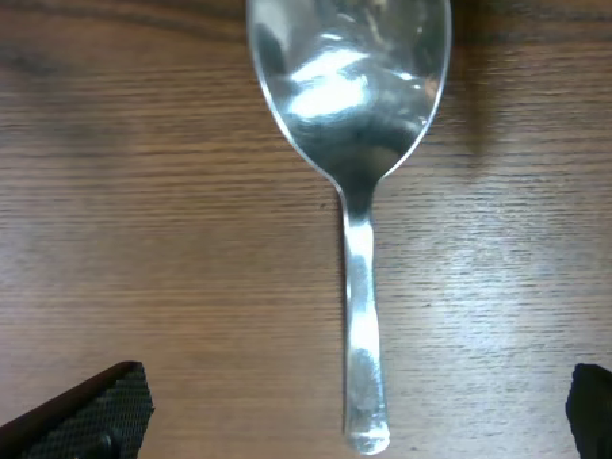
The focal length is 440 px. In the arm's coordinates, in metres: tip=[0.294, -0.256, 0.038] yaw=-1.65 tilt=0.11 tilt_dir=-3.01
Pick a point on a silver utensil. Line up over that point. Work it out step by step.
Silver utensil: at (350, 37)
Going straight down, the gripper lands at: (350, 267)
Error right in the picture ≈ -0.001 m
Error up in the picture ≈ 0.064 m
Picture right, in the arm's axes = (cos(yaw), sin(yaw)) = (cos(-1.65), sin(-1.65)) = (-0.079, -0.997)
Picture up, in the arm's axes = (-sin(yaw), cos(yaw)) = (0.997, -0.079)
Move = error right × picture right + error up × picture up = -0.001 × (-0.079, -0.997) + 0.064 × (0.997, -0.079) = (0.064, -0.004) m
New position = tip + move = (0.294, -0.256) + (0.064, -0.004) = (0.358, -0.260) m
Length of the move = √(0.064² + (-0.004)²) = 0.064 m
Lined up before moving (within 0.02 m)? 0.064 ≥ 0.02, so no
